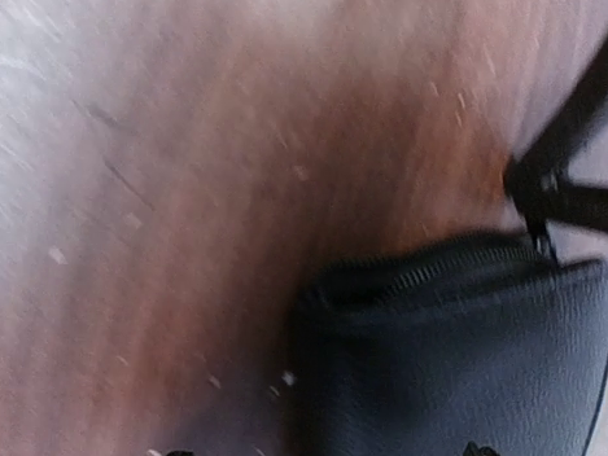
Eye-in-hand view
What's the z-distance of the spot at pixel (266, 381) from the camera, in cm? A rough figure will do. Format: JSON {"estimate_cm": 11}
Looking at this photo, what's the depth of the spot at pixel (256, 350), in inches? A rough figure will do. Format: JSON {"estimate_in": 4}
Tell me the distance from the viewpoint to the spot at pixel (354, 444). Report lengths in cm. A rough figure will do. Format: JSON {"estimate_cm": 11}
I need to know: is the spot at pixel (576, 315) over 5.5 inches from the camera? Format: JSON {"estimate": false}
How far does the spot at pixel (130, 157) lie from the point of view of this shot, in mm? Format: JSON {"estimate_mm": 91}
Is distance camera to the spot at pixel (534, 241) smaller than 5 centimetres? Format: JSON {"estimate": false}
